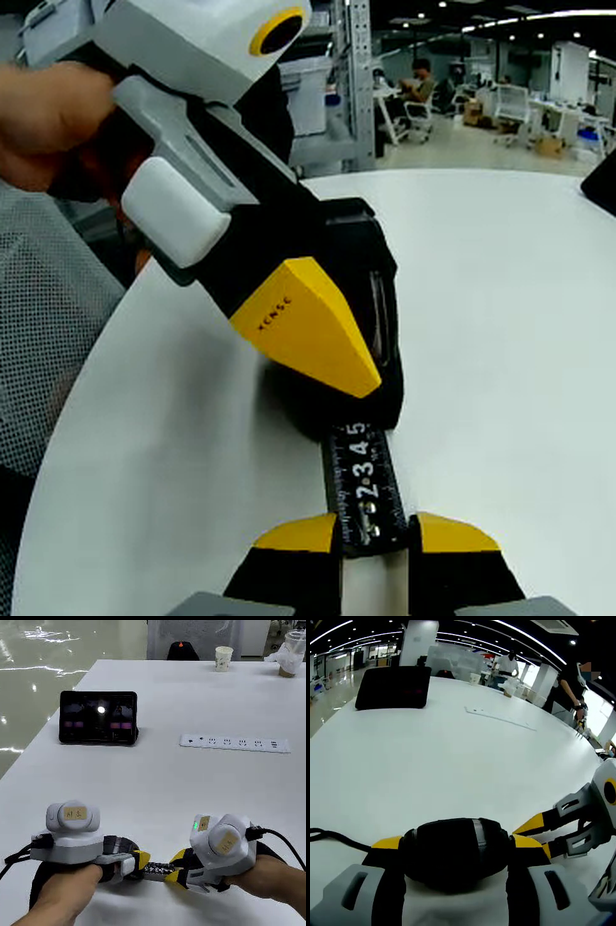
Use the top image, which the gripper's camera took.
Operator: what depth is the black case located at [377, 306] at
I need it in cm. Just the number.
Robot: 12.5
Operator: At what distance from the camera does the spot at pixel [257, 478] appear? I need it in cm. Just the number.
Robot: 14.1
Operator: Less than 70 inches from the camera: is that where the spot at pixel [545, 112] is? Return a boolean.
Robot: False
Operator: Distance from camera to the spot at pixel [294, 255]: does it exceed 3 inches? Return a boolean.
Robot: True
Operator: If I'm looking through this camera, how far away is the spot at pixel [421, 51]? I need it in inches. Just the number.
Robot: 161.2
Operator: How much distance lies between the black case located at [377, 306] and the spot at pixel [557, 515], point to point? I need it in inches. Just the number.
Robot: 4.4
